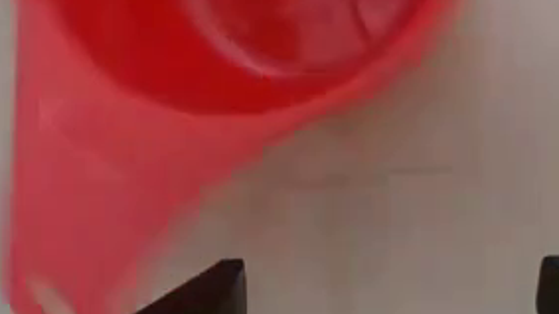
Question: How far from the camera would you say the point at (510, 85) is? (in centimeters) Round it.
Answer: 15 centimeters.

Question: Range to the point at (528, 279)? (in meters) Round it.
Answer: 0.15 meters.

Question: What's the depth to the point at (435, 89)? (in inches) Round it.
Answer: 6 inches.

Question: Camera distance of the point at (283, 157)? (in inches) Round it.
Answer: 6 inches.

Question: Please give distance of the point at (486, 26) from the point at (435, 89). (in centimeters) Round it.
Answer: 2 centimeters.

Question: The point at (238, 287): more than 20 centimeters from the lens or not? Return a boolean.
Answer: False

